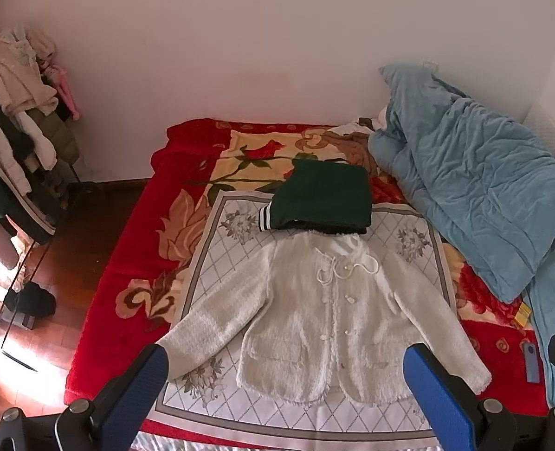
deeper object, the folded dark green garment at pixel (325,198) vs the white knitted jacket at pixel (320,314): the folded dark green garment
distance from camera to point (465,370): 58.6 cm
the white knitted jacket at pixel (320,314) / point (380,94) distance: 107.9 cm
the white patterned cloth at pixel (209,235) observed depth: 95.4 cm
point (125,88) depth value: 129.8 cm
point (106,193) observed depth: 185.6 cm
